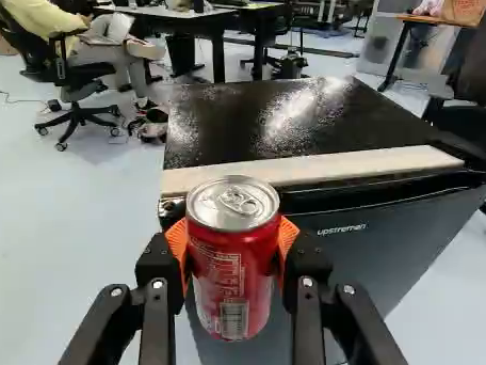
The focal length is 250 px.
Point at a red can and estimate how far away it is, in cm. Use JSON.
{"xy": [231, 210], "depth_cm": 13.9}
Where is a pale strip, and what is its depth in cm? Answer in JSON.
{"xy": [357, 163], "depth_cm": 35.8}
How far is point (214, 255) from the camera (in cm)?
13.6
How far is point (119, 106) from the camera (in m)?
2.47
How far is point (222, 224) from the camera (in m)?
0.13
